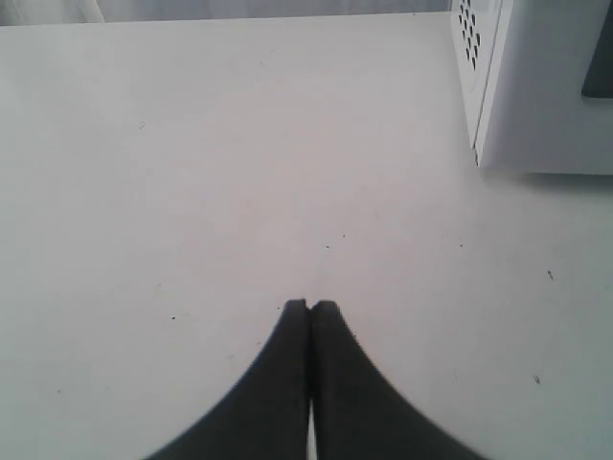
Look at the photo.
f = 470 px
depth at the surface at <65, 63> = 0.601 metres.
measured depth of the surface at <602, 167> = 0.321 metres.
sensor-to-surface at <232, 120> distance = 0.466 metres.
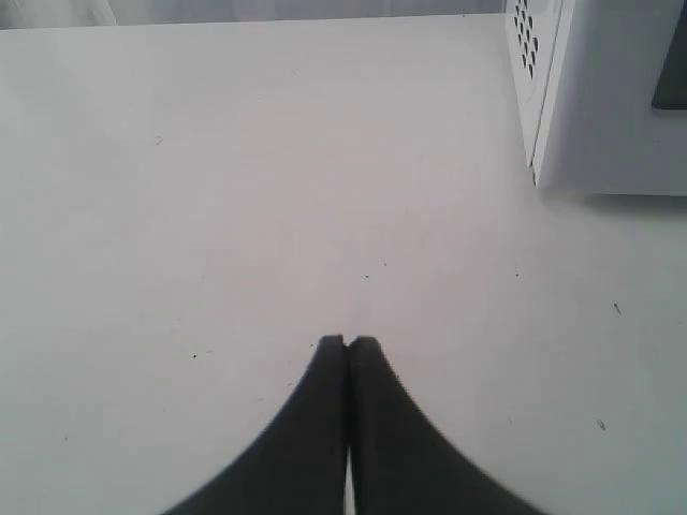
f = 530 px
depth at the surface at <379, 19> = 0.667 metres.
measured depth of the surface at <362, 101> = 0.500 metres.
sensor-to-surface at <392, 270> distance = 0.325 metres.
